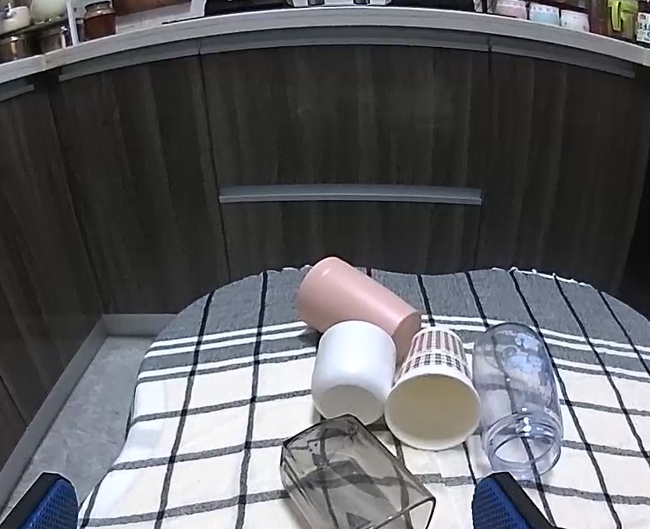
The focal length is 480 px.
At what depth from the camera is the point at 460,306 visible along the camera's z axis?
529 millimetres

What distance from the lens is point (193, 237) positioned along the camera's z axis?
1118 mm

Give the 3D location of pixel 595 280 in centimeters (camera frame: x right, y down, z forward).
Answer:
(70.0, 1.4, 109.2)

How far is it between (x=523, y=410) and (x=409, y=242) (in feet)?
2.635

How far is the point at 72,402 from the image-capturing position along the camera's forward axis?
1.039m

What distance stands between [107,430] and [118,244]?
468 mm

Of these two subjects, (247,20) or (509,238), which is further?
(509,238)

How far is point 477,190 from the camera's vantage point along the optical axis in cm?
102.5

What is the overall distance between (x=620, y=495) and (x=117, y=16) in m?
1.714

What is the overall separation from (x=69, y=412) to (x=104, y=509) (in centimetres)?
87.0

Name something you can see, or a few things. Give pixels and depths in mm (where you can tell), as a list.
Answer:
- smoky grey square cup (355, 502): 250 mm
- white cup (353, 373): 349 mm
- clear cup (519, 397)
- patterned paper cup (435, 393): 336 mm
- pink cup (351, 299): 439 mm

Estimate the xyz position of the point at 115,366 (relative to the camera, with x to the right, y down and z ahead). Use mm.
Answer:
(-559, 262, 1169)

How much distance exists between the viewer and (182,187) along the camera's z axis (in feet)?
3.483

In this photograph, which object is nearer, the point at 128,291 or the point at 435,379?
the point at 435,379

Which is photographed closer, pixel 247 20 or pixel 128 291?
pixel 247 20

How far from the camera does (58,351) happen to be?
1.004 m

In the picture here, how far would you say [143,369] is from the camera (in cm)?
44.0

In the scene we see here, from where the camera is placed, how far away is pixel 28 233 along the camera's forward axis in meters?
0.895
